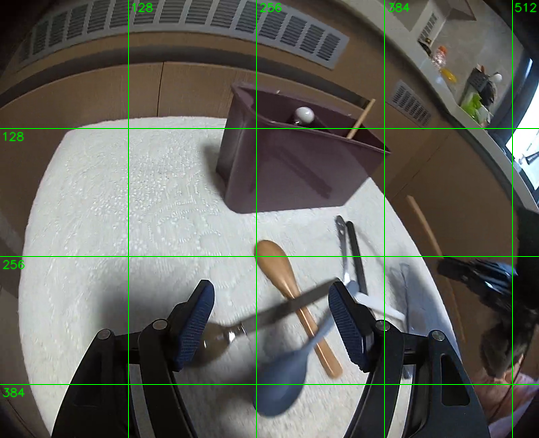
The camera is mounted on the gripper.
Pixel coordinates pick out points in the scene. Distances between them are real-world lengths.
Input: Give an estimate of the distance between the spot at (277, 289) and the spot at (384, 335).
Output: About 11.9 cm
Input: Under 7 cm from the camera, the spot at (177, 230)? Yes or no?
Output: No
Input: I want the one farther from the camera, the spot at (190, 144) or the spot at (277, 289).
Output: The spot at (190, 144)
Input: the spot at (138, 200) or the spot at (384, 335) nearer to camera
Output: The spot at (384, 335)
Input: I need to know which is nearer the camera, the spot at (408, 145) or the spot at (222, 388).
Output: The spot at (222, 388)
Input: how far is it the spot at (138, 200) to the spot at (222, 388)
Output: About 18.1 cm
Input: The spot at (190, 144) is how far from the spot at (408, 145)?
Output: About 71.0 cm
